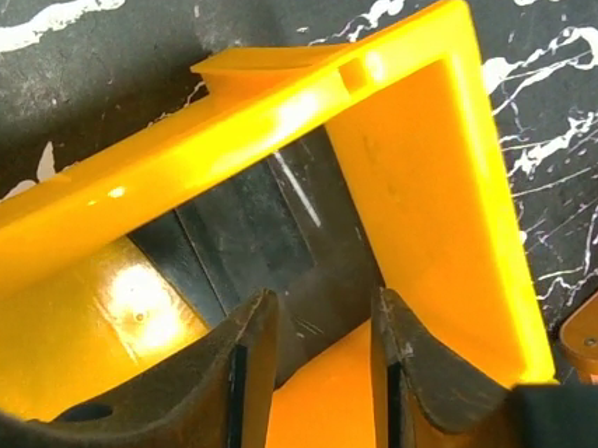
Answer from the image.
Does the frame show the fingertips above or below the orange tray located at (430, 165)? In the frame, the fingertips are below the orange tray located at (430, 165).
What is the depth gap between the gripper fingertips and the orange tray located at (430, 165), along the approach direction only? Roughly 3.4 cm.
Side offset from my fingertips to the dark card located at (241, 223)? For the dark card located at (241, 223): 2.8 cm left.
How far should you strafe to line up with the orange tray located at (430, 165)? 2.9 cm right.
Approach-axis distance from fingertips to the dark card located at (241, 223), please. 4.6 cm from the fingertips.
